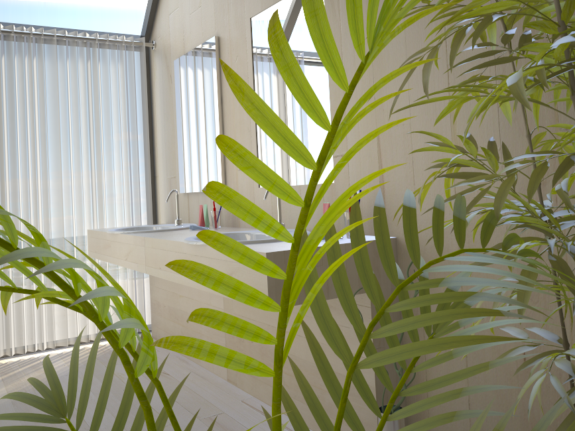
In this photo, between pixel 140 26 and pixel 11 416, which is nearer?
pixel 11 416

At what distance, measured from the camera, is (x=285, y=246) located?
197cm

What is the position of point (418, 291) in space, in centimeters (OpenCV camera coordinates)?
(40, 23, 180)

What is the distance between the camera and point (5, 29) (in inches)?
144

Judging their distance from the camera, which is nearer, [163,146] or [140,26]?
[163,146]

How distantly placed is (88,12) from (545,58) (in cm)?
1424

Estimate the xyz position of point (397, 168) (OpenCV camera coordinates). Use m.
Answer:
(0.39, -0.17, 2.06)

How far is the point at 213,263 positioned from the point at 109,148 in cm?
218

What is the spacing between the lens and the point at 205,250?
7.31 ft

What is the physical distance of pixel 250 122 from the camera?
2.99 m

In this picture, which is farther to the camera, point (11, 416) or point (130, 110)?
point (130, 110)

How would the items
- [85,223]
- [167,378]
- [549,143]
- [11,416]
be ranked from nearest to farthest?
[11,416] < [549,143] < [167,378] < [85,223]

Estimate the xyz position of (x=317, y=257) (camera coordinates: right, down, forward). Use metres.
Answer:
(0.03, 0.04, 0.53)

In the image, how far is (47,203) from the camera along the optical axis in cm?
382

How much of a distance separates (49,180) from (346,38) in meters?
2.46

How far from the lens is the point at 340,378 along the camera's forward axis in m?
2.22

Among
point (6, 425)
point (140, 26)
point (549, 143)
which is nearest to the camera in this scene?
point (549, 143)

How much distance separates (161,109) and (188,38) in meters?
0.66

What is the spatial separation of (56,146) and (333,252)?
11.8 feet

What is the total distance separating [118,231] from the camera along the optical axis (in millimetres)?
3245

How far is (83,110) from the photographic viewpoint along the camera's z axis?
3.95 meters

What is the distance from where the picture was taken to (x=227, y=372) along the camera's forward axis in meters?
3.08

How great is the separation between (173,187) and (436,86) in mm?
2473
